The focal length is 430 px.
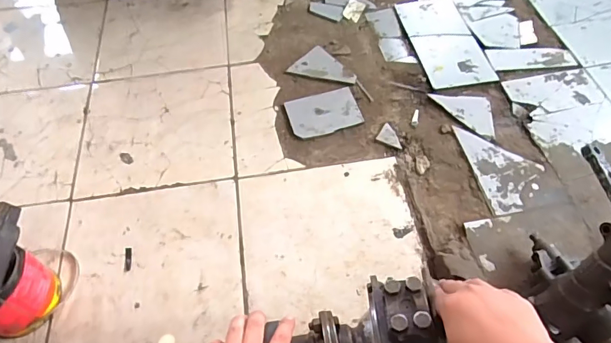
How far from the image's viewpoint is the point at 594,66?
113.2 cm

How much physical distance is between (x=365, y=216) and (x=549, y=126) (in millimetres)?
521

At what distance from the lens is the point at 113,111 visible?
1.126 m

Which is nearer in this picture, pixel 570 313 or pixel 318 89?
pixel 570 313

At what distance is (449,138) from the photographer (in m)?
1.058

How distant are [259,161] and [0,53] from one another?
2.644ft

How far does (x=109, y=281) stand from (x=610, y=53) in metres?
1.362

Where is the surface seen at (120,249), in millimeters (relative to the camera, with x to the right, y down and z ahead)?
(-409, 172, 947)

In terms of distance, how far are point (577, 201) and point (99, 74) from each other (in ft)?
4.093

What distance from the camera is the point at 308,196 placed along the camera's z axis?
0.984 metres

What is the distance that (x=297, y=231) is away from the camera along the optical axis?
940 mm

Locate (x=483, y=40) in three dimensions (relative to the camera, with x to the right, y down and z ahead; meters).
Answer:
(0.496, -0.366, 1.196)

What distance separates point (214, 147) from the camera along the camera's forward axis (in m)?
1.075

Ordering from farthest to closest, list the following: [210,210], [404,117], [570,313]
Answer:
[404,117], [210,210], [570,313]

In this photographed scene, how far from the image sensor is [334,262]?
3.017 feet

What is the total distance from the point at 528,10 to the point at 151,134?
3.669ft

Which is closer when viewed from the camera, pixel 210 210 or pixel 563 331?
pixel 563 331

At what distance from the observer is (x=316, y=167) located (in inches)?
41.05

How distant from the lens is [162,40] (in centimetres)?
124.6

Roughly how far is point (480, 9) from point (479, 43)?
0.420ft

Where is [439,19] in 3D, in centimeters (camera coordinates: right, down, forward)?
(39.0, -44.3, 124.7)

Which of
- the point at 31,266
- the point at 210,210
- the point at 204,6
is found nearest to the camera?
the point at 31,266

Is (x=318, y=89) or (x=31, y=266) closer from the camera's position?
(x=31, y=266)
